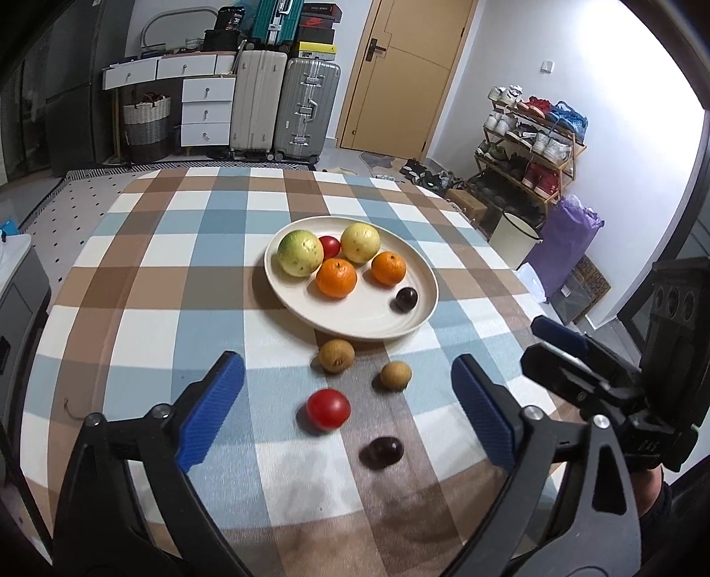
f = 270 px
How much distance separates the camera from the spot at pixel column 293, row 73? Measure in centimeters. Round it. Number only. 133
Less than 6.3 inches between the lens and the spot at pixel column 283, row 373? No.
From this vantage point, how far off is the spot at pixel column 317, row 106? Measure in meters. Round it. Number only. 1.51
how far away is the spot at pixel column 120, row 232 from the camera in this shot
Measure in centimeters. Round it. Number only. 28
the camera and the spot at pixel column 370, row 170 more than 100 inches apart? No.
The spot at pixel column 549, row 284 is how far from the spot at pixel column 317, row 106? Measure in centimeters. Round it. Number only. 176
